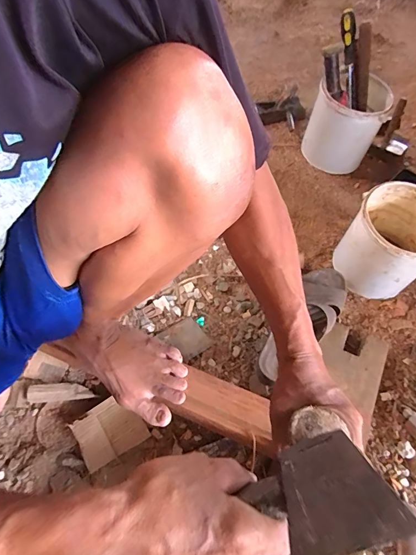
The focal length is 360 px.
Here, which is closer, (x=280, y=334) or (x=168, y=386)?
(x=280, y=334)

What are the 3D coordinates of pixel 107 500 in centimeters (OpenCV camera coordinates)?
(-6.4, 14.3, 23.2)

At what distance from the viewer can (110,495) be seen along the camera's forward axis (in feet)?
0.771

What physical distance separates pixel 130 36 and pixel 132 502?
0.296 m

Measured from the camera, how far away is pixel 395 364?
704mm

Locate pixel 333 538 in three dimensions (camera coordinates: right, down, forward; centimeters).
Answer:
(7.3, 15.1, 20.1)

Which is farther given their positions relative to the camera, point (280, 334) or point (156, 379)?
point (156, 379)

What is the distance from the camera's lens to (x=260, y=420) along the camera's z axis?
507mm

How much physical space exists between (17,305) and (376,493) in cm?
34.7

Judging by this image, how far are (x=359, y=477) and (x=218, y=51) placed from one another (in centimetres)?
30.8

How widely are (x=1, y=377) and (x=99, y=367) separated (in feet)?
0.376

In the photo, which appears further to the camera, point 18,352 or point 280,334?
point 18,352

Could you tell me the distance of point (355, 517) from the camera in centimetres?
20.9

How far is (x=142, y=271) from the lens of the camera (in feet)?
0.986

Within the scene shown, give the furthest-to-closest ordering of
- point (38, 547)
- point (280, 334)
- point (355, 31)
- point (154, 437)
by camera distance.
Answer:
point (355, 31)
point (154, 437)
point (280, 334)
point (38, 547)

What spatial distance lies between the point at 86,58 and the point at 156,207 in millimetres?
97

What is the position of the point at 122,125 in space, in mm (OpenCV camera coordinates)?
(-51, -91, 223)

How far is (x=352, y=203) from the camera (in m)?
0.911

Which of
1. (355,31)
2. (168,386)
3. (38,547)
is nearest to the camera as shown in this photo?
(38,547)

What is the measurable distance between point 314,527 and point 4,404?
0.601m

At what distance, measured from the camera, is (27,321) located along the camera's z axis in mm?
387

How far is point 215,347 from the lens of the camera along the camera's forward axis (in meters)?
0.720

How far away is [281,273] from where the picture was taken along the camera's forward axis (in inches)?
15.69
